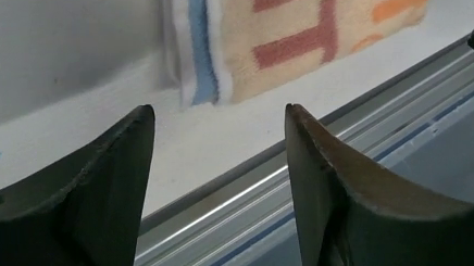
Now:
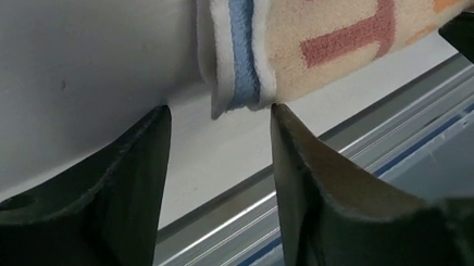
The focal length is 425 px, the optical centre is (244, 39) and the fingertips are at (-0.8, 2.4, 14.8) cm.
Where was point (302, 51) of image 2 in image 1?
[254, 55]
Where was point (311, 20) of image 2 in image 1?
[260, 28]
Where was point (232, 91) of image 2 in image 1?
[194, 88]
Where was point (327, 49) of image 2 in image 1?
[277, 53]
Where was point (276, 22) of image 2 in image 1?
[229, 30]
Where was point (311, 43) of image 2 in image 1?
[262, 49]
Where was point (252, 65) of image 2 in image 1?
[211, 66]
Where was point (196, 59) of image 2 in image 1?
[165, 59]
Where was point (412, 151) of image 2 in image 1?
[382, 157]
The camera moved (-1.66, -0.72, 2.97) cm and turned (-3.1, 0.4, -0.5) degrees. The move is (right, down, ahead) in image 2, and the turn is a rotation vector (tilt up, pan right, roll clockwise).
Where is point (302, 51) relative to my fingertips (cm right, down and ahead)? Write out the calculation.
Same point in image 1: (254, 55)
Lens distortion: small
Without the rotation = (254, 55) rotated by (3.1, -0.4, 0.5) degrees = (251, 32)
Shift in x = 251 - 302 = -51 px
Pixels from centre = 251 - 244 = 7 px
Depth = (focal length · move right - pixels from centre · move ahead) / shift = (425 · (-1.66) - 7 · 2.97) / (-51) = (-705.5 - 20.79) / (-51) = -726.29 / (-51) = 14.2 cm
Right of the camera = (x - centre x) · depth / focal length = (302 - 244) · 14.2 / 425 = 1.9 cm
Down from the camera = (y - centre y) · depth / focal length = (51 - 39) · 14.2 / 425 = 0.4 cm
From the fingertips = (right, down, depth) - fingertips = (1.9, 0.4, 14.2) - (-0.8, 2.4, 14.8) = (2.7, -2.0, -0.6) cm
Between the fingers? maybe
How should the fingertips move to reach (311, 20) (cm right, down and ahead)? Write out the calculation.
Same point in image 1: (260, 28)
Lens distortion: small
Without the rotation = (260, 28) rotated by (3.1, -0.4, 0.5) degrees = (257, 5)
Shift in x = 257 - 311 = -54 px
Pixels from centre = 257 - 244 = 13 px
Depth = (focal length · move right - pixels from centre · move ahead) / shift = (425 · (-1.66) - 13 · 2.97) / (-54) = (-705.5 - 38.61) / (-54) = -744.11 / (-54) = 13.8 cm
Right of the camera = (x - centre x) · depth / focal length = (311 - 244) · 13.8 / 425 = 2.2 cm
Down from the camera = (y - centre y) · depth / focal length = (20 - 39) · 13.8 / 425 = -0.6 cm
From the fingertips = (right, down, depth) - fingertips = (2.2, -0.6, 13.8) - (-0.8, 2.4, 14.8) = (3.0, -3.0, -1.0) cm
Between the fingers? no
